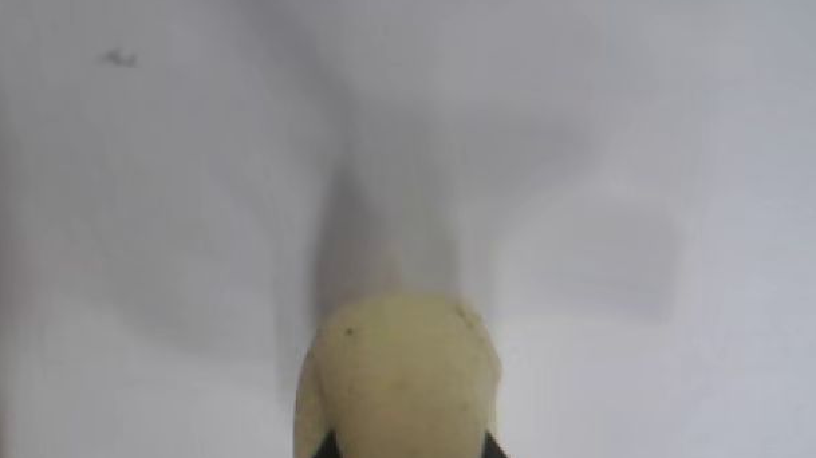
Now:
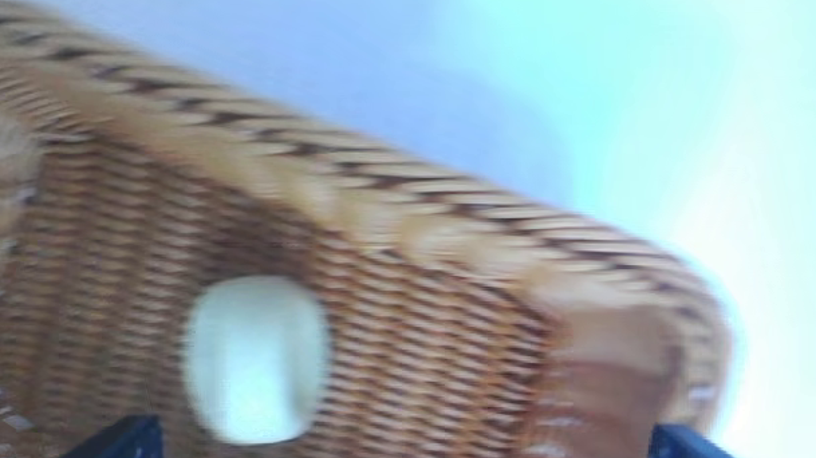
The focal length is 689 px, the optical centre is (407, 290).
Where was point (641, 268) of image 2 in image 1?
out of view
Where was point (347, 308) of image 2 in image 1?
out of view
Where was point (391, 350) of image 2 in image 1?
out of view
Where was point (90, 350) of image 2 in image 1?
out of view
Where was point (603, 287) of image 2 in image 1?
out of view
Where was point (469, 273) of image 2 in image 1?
out of view
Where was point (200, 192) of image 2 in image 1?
out of view
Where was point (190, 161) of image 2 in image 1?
out of view
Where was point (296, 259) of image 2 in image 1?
out of view
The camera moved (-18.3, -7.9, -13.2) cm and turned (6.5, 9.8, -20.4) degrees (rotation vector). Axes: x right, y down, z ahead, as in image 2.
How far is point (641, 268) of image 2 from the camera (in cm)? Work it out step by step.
Same point in image 1: out of view, so can't triangulate
Depth ≈ 18.1 cm
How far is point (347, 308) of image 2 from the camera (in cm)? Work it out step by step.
Same point in image 1: out of view, so can't triangulate
Depth ≈ 26.5 cm
